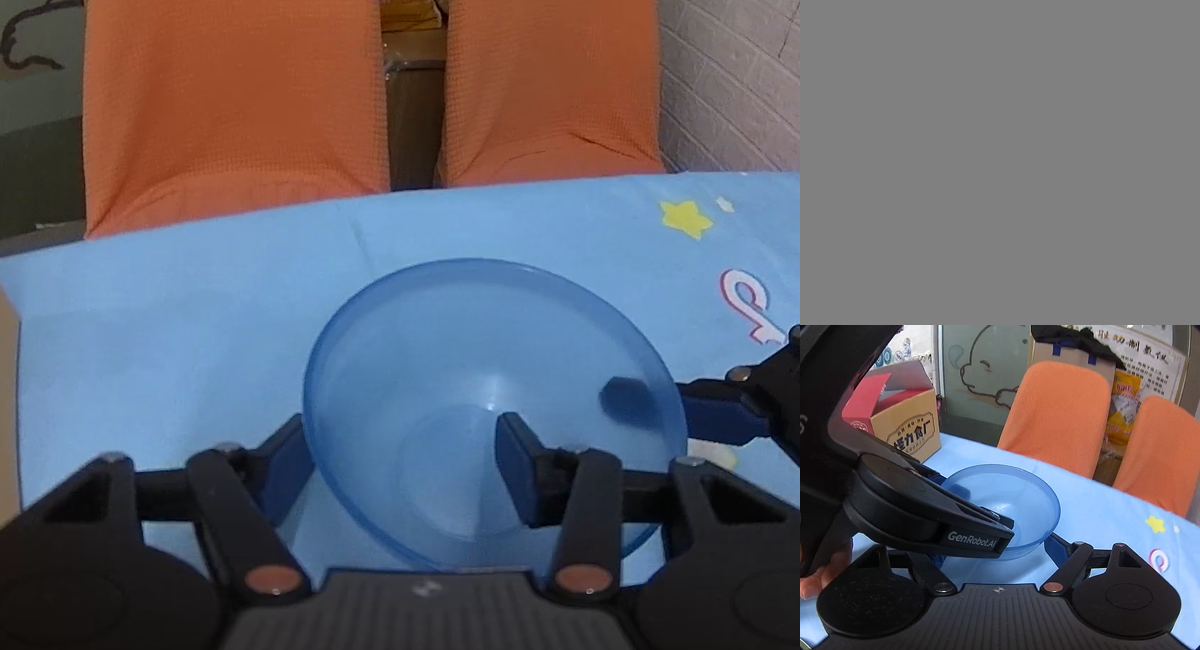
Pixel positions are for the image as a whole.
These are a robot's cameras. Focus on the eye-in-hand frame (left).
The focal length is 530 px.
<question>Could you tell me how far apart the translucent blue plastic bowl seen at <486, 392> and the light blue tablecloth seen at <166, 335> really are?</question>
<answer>13.1 centimetres.</answer>
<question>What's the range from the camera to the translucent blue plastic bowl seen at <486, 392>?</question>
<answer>16.2 centimetres.</answer>
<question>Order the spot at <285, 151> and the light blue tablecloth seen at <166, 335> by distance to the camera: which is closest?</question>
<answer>The light blue tablecloth seen at <166, 335>.</answer>
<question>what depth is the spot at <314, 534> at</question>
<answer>16.3 centimetres.</answer>
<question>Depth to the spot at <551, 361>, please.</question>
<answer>15.6 centimetres.</answer>
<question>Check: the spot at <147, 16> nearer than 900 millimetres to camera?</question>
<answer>Yes.</answer>
